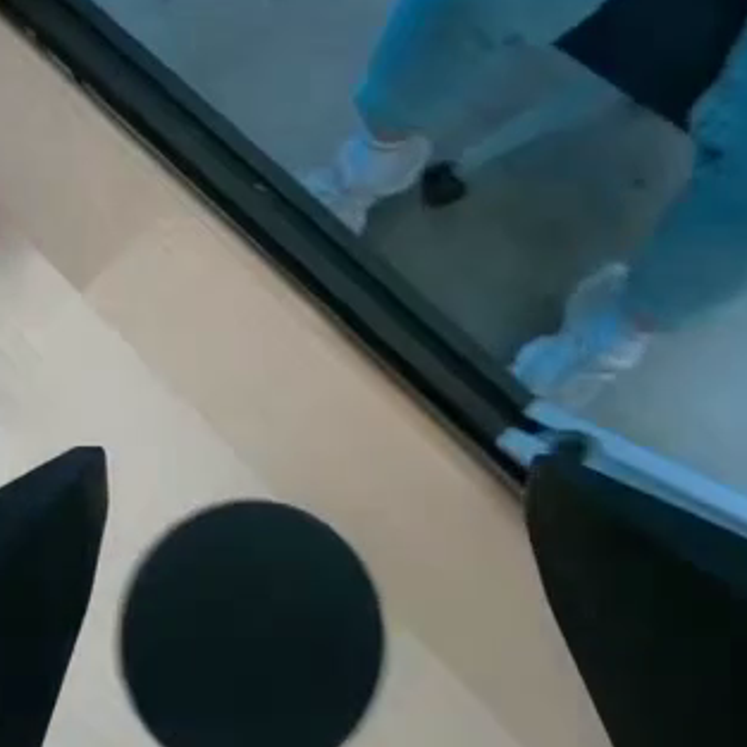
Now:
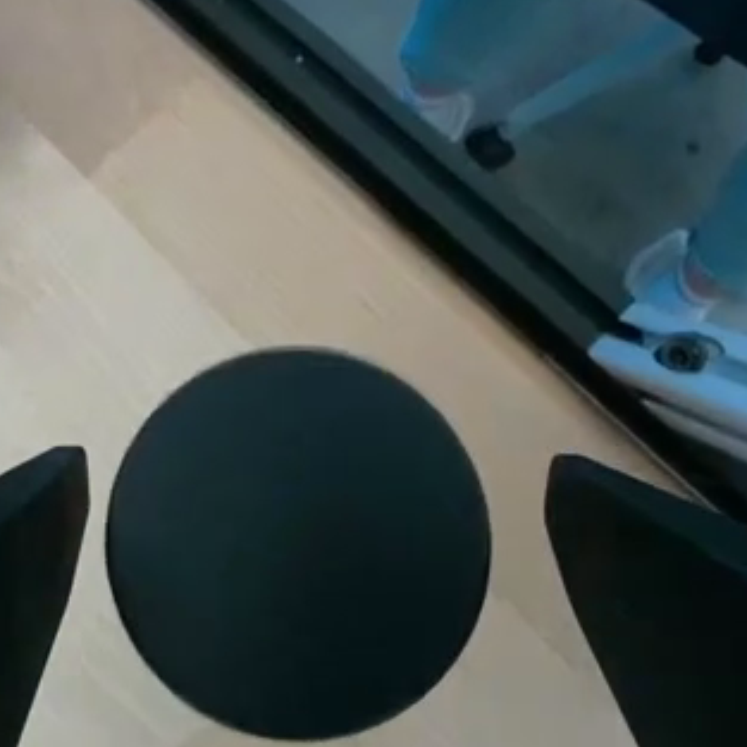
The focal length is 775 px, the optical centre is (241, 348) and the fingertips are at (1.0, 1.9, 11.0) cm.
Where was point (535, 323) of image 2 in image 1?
[456, 414]
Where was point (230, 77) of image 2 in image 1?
[200, 198]
